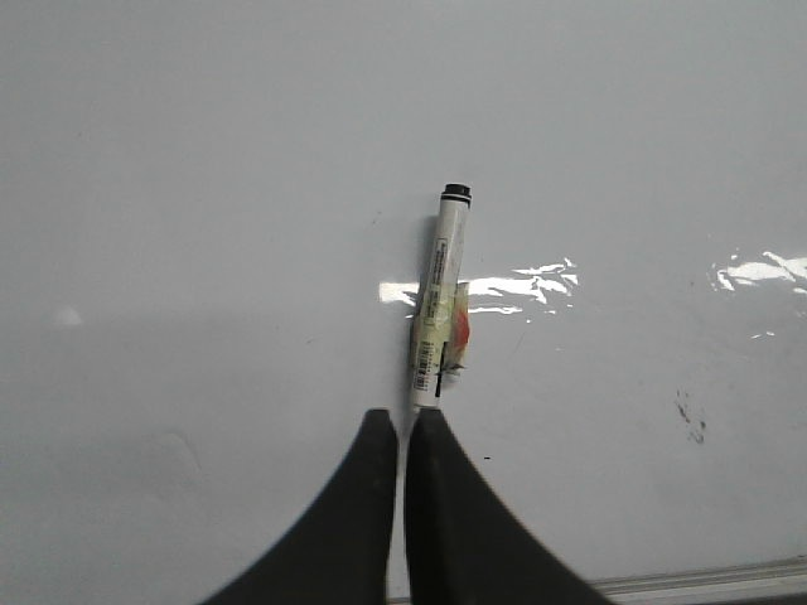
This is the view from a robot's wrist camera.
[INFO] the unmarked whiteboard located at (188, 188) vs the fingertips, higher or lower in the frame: higher
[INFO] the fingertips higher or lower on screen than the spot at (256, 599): higher
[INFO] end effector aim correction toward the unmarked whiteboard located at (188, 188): left by 10.8 centimetres and up by 0.2 centimetres
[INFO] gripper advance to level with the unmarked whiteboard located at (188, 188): 22.3 centimetres
